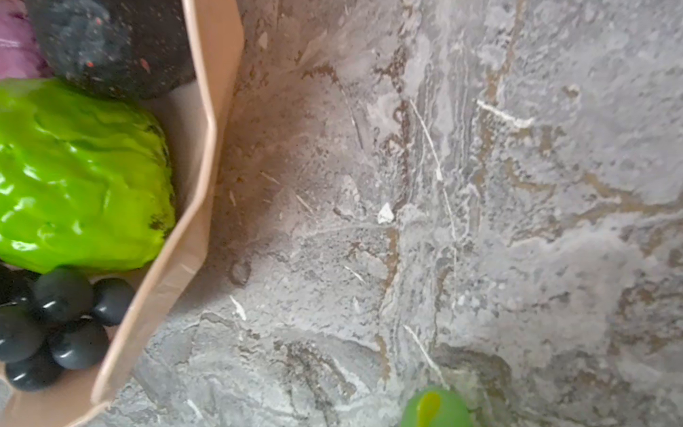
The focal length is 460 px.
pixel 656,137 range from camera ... 9.8 cm.
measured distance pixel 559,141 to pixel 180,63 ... 13.5 cm.
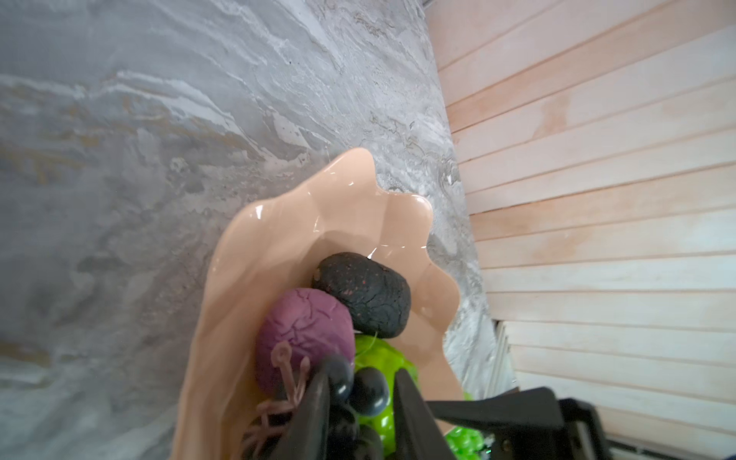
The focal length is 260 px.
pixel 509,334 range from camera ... 68.5 cm.
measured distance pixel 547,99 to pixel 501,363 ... 54.3 cm.
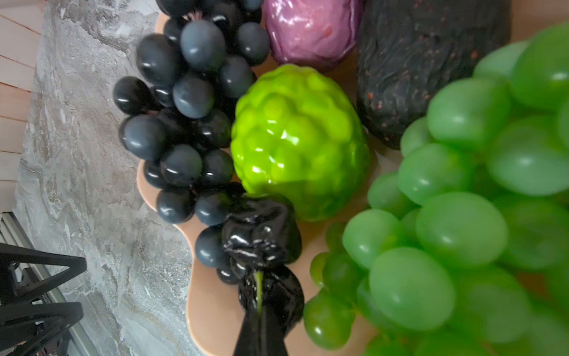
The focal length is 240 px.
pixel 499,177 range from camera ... 6.8 cm.
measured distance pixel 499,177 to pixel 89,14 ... 49.6 cm.
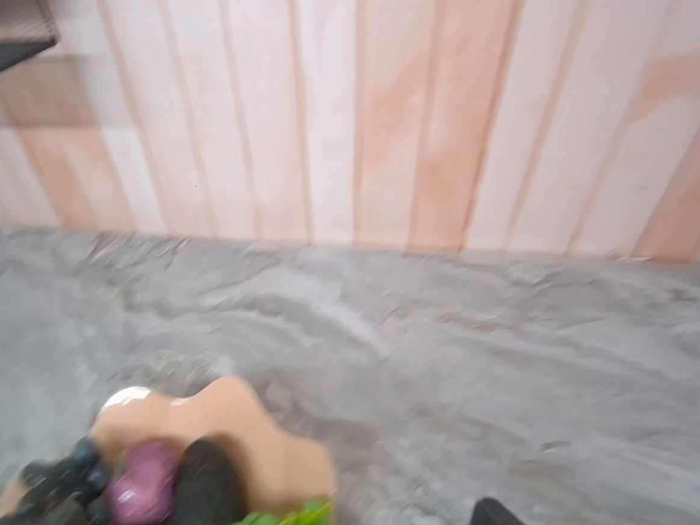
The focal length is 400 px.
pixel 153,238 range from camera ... 57.4 cm.
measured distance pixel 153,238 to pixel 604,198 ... 57.6 cm.
